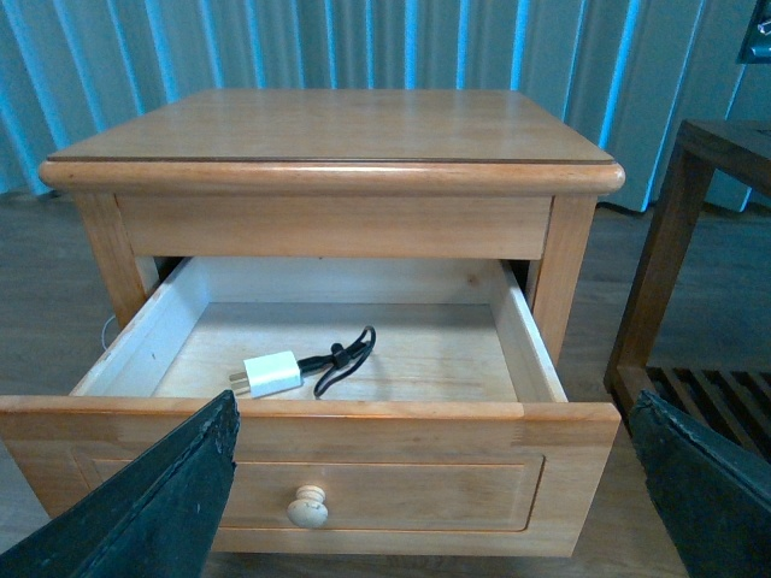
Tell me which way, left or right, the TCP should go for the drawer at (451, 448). right
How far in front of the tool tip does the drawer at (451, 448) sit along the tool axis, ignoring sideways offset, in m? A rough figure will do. 0.12 meters
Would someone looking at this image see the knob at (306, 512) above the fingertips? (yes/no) no
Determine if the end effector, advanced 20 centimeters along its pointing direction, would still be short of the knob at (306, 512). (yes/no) no
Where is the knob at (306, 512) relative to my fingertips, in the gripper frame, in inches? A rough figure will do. 2 inches left, 7 inches down and 4 inches forward
